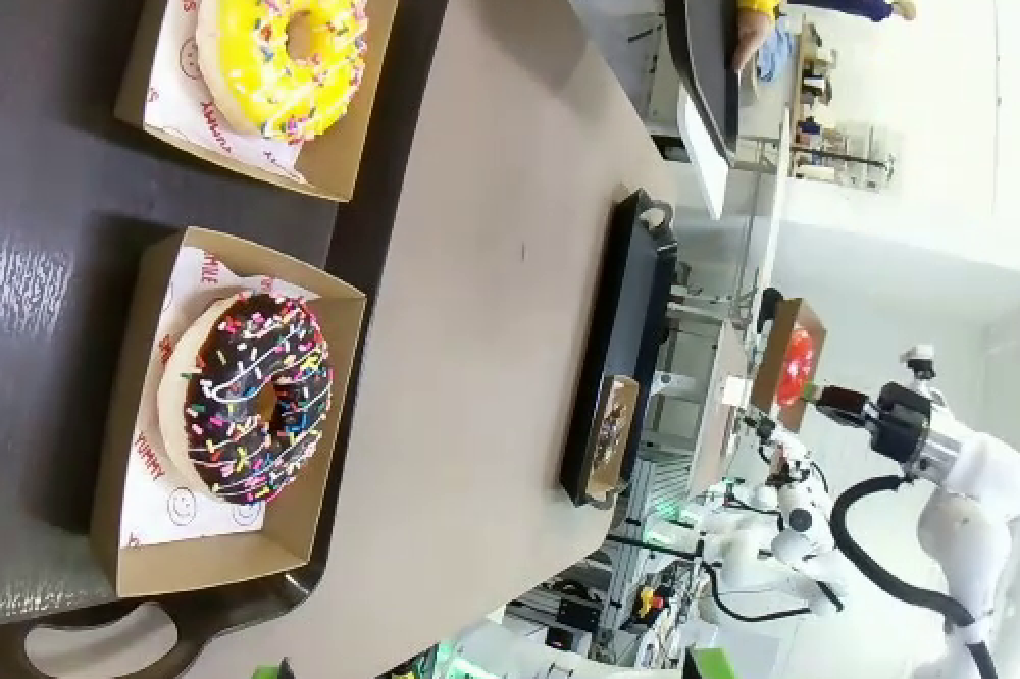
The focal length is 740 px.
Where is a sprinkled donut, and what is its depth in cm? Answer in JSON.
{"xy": [249, 376], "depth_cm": 28.6}
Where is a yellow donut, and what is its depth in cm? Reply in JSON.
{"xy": [282, 19], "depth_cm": 25.5}
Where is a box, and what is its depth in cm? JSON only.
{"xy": [200, 561], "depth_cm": 31.1}
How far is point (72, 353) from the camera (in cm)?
24.7
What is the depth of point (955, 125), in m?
3.75
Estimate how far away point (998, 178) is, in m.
3.65
